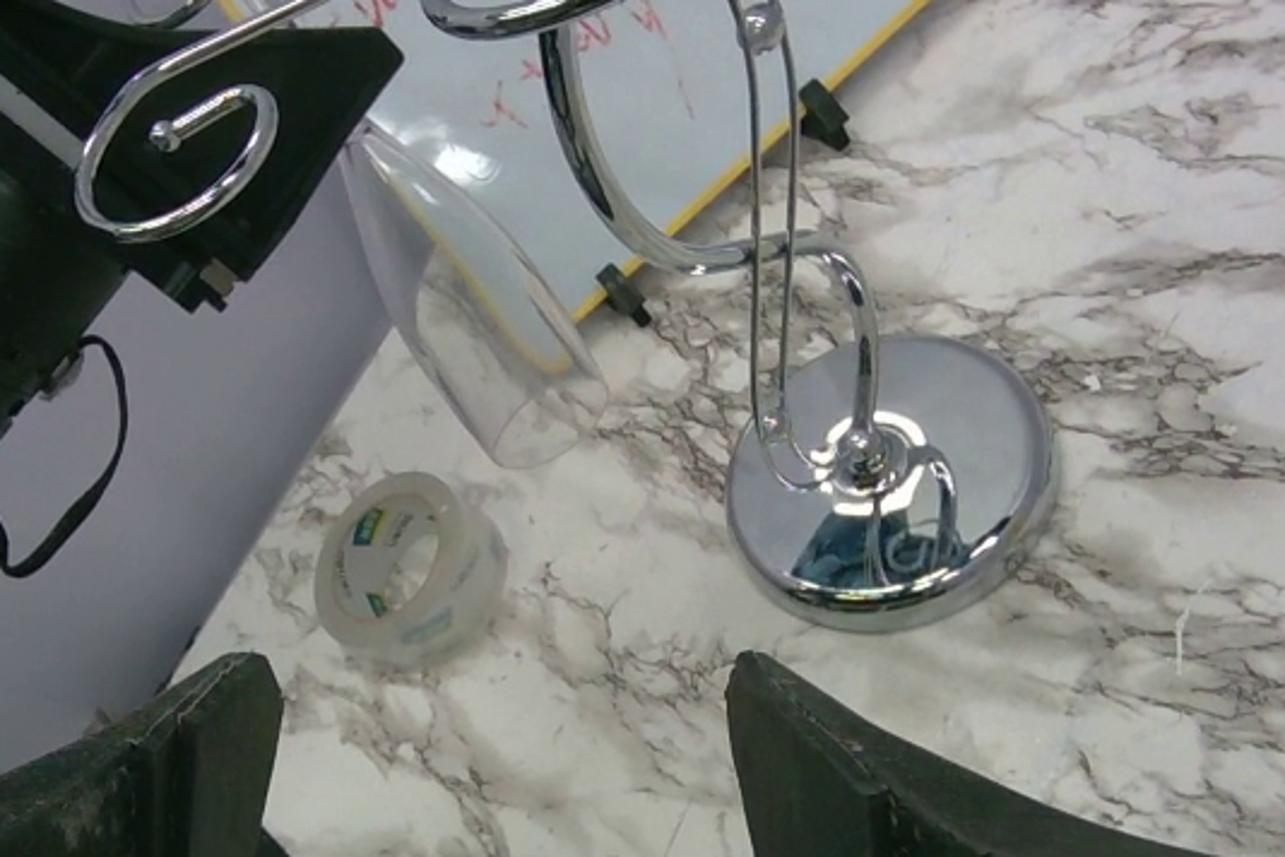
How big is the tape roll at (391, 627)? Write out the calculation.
Physical size ≈ 10.2 cm
Edges: (352, 651), (463, 506)
Size in the image = √((463 − 352)² + (651 − 506)²) = 183 px
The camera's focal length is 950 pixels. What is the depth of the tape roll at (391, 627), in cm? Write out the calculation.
Depth = focal length × physical size ÷ size in the image = 950 × 10.2 ÷ 183 = 53.0 cm
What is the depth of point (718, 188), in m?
0.545
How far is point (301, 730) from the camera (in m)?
0.582
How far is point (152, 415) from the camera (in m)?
0.651
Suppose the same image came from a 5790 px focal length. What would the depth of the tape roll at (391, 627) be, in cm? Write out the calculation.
Depth = focal length × physical size ÷ size in the image = 5790 × 10.2 ÷ 183 = 322.7 cm
